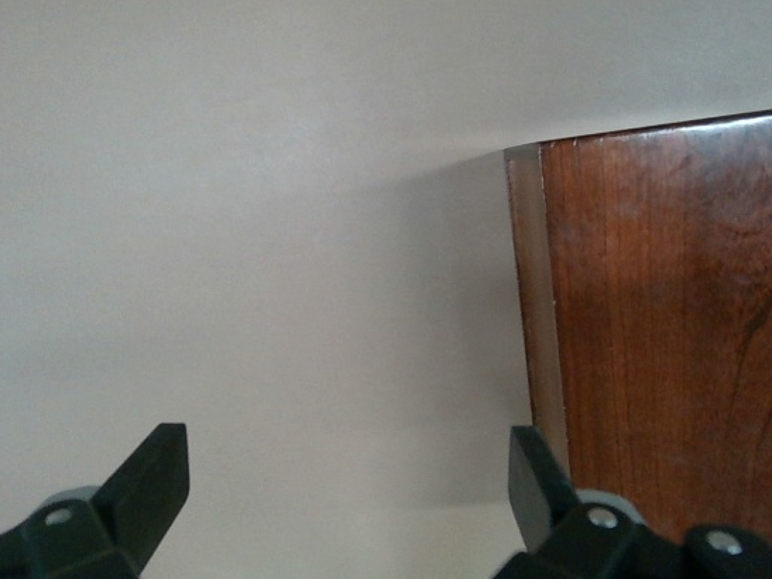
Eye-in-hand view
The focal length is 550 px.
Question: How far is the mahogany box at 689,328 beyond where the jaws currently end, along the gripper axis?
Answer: ~21.8 centimeters.

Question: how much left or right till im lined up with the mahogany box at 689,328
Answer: Right 22.6 centimeters.

